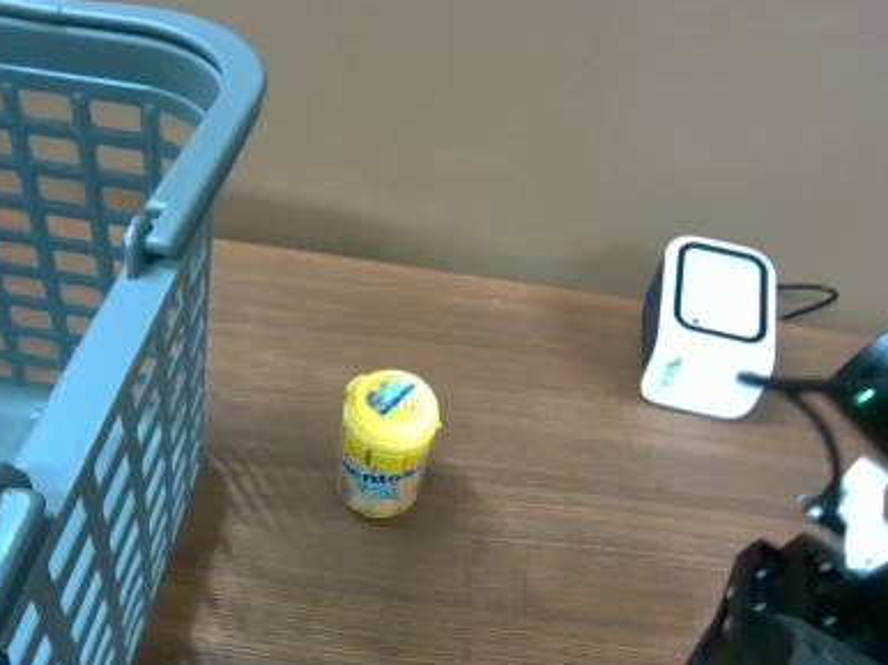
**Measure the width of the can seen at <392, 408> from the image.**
Best guess: 2.1 inches.

